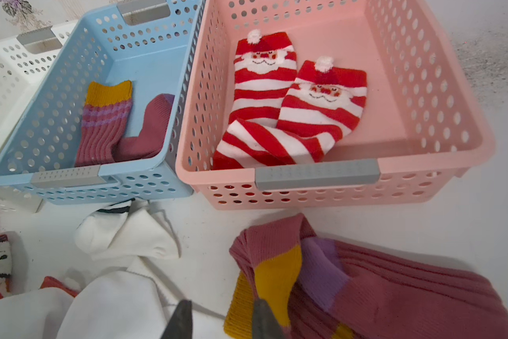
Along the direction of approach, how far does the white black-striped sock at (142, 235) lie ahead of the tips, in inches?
5.9 in.

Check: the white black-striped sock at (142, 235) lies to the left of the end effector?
Yes.

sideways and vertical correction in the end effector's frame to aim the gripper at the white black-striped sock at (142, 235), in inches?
3.1 in to the left / 3.7 in down.

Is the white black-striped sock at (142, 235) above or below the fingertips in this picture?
Above.

